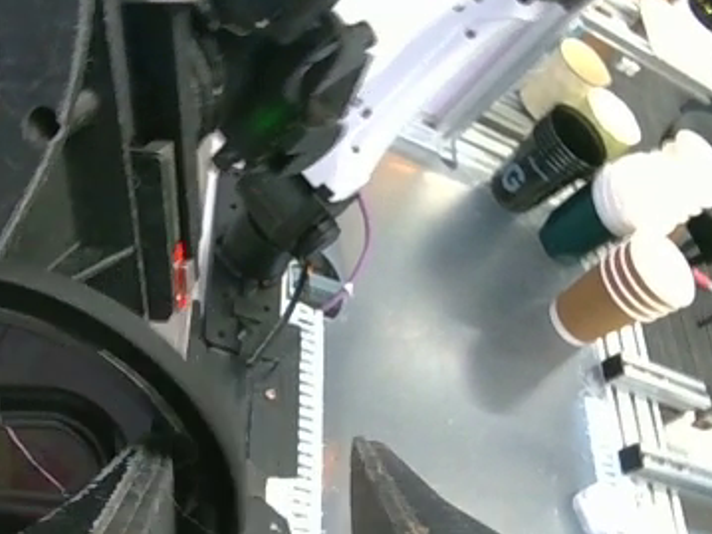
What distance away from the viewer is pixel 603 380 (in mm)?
911

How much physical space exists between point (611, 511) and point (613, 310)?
0.207 metres

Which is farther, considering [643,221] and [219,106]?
[643,221]

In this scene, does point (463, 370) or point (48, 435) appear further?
point (463, 370)

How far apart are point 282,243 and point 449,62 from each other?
0.192 meters

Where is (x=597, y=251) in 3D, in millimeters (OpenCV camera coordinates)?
(283, -16, 958)

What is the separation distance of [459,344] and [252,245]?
269 millimetres

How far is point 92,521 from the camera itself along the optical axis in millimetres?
92

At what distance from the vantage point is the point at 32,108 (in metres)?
0.179

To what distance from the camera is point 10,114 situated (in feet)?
0.586

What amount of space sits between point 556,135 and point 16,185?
799 millimetres

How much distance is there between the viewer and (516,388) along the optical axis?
2.712 ft

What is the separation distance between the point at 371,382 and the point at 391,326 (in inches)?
2.86

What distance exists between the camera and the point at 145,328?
12.7 cm

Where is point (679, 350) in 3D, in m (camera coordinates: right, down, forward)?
(1.020, 0.270, 2.557)

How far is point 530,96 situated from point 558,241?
25.3cm

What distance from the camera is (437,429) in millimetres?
736

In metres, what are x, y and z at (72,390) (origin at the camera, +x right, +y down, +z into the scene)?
(-0.051, 0.022, 0.134)

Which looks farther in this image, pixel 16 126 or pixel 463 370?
pixel 463 370

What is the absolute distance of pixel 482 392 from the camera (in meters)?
0.796

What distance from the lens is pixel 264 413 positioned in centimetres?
63.9

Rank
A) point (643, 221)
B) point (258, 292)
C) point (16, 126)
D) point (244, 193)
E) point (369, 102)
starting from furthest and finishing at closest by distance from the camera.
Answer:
point (643, 221), point (258, 292), point (244, 193), point (369, 102), point (16, 126)

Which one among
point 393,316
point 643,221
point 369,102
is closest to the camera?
point 369,102
